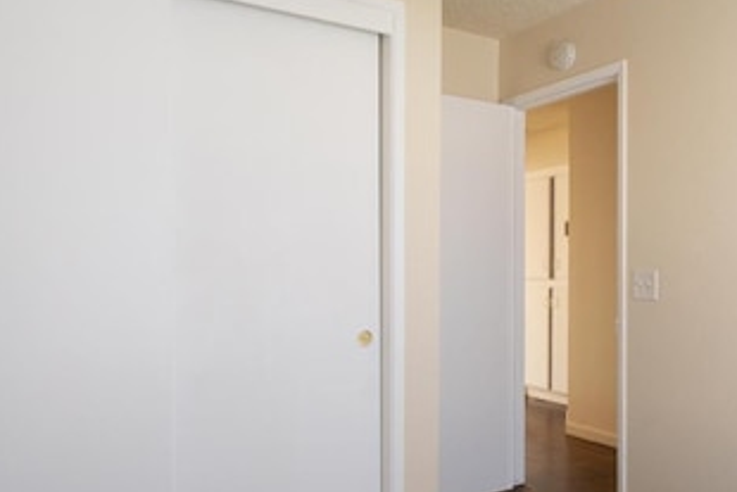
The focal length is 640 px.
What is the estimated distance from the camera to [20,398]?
5.99ft

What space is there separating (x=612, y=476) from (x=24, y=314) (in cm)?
293

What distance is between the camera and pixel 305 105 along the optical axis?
2.20 metres

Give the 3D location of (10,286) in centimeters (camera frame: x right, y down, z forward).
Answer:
(-89, 11, 183)

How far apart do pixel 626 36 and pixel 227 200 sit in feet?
5.97

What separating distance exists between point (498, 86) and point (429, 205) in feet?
4.72

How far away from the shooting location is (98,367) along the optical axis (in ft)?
6.24

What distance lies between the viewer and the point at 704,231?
7.49 ft

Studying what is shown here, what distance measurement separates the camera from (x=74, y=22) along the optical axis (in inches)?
74.7

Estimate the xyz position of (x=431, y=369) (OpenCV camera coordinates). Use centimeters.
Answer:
(25, 46, 234)

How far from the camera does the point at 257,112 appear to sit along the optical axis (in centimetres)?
213

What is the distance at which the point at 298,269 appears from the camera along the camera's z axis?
2181mm

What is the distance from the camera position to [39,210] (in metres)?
1.85

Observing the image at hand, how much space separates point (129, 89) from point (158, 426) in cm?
96

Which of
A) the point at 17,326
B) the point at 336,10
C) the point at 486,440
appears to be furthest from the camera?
the point at 486,440

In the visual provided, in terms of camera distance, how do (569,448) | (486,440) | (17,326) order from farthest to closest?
(569,448), (486,440), (17,326)

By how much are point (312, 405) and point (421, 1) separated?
58.6 inches

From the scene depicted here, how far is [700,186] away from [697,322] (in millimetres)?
532

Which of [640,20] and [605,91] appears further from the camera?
[605,91]

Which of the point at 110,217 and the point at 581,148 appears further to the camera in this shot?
the point at 581,148

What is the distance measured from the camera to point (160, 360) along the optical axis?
6.43ft

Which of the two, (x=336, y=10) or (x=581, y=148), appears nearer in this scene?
(x=336, y=10)

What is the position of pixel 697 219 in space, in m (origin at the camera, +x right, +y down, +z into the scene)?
(1.30, -0.10, 2.32)
